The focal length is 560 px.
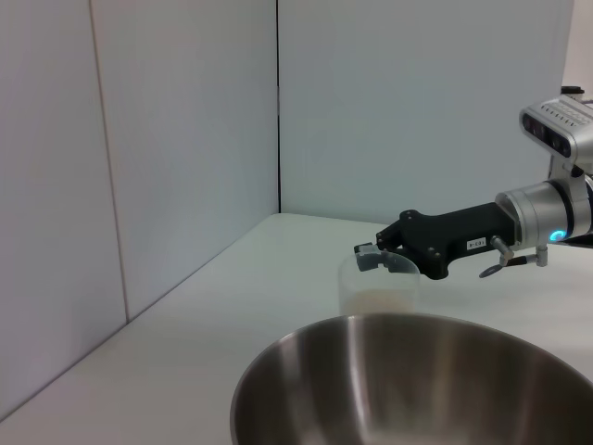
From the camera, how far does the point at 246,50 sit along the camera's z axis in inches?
30.18

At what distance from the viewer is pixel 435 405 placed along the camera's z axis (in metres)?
0.402

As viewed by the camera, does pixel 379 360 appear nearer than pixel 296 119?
Yes

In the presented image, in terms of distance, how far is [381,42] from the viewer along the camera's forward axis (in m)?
0.807

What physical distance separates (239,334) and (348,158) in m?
0.407

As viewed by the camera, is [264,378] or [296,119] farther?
[296,119]

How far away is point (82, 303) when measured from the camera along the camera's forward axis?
0.520 meters

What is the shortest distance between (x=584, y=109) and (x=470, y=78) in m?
0.299

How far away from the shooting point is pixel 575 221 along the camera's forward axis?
20.37 inches

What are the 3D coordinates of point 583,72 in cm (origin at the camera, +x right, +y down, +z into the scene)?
(109.5, -57.0, 213.1)

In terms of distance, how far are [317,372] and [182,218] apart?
0.328 meters

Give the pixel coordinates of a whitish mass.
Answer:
(378, 300)

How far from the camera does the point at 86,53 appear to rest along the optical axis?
48.5cm

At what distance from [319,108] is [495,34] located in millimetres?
266

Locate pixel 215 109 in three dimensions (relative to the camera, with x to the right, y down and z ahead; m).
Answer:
(-0.094, -0.145, 0.709)

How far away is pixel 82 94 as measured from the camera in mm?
486

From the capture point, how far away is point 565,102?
516 millimetres

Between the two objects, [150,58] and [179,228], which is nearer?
[150,58]
